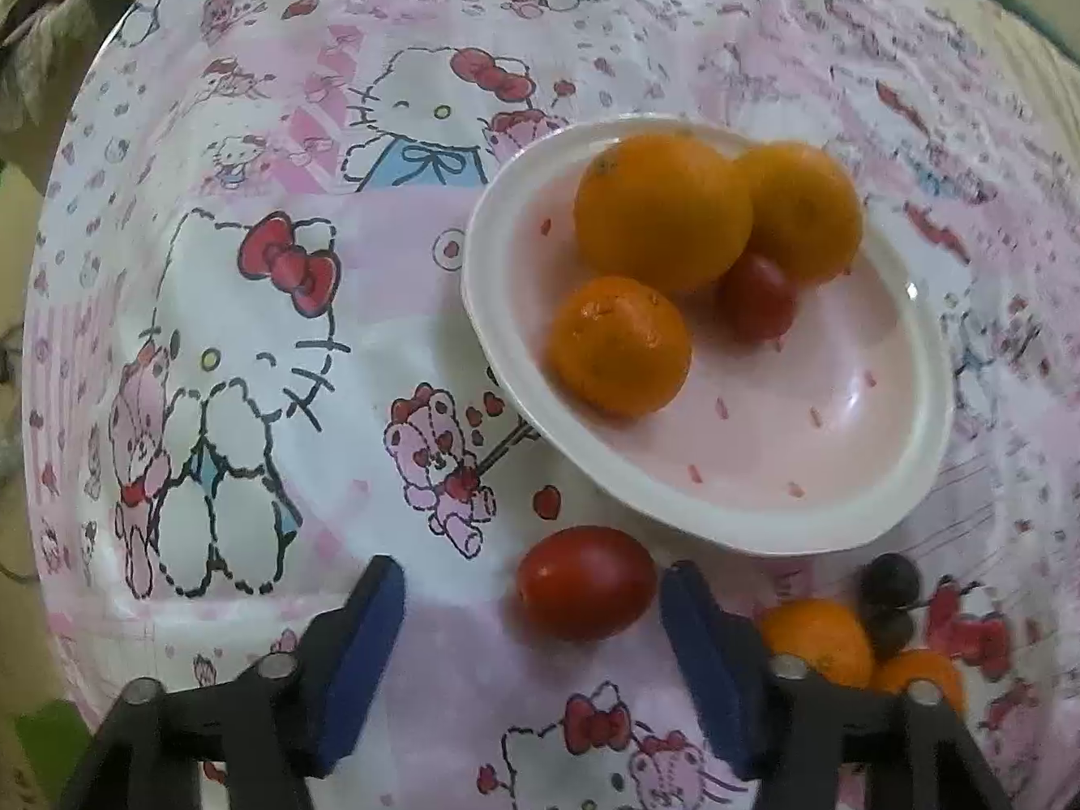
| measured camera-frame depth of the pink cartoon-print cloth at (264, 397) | 13.4 cm |
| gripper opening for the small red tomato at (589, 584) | 3.7 cm |
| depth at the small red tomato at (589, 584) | 12.6 cm |
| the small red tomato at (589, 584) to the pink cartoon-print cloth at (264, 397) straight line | 10.7 cm |
